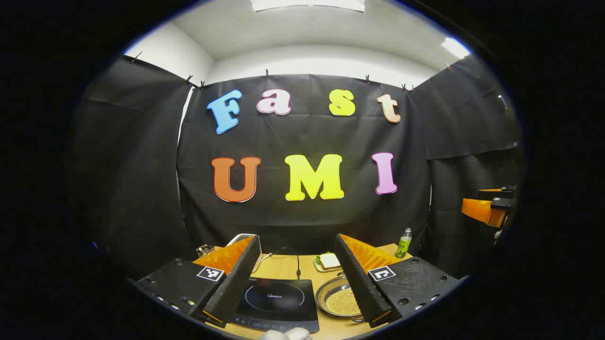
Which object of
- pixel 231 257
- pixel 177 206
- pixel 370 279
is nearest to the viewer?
pixel 370 279

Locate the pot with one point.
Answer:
[340, 297]

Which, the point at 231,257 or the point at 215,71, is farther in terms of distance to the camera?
the point at 215,71

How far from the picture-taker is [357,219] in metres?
0.830

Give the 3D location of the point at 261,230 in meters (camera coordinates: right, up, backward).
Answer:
(-0.234, -0.381, -0.797)

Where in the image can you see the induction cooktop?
(279, 302)

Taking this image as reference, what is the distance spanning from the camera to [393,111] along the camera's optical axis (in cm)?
89.1

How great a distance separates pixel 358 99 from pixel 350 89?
0.339 feet

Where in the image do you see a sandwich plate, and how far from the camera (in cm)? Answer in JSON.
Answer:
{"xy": [327, 262], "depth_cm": 59.6}

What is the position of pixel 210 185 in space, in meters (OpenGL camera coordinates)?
(-0.546, -0.085, -0.783)

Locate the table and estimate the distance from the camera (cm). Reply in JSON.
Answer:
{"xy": [288, 267], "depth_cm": 61.2}

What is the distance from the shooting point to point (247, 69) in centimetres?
88.4

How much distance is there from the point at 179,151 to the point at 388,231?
4.931 ft

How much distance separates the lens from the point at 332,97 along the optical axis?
893 mm

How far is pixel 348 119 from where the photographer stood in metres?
0.884

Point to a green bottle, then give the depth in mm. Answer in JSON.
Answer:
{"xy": [403, 242], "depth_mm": 532}

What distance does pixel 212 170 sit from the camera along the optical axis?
79.6 cm

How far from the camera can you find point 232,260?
0.083 meters

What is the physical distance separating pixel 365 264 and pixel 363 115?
1.036 m

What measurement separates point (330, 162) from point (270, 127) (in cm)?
42.6

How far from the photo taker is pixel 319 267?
0.587 m

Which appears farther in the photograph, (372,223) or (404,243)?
(372,223)
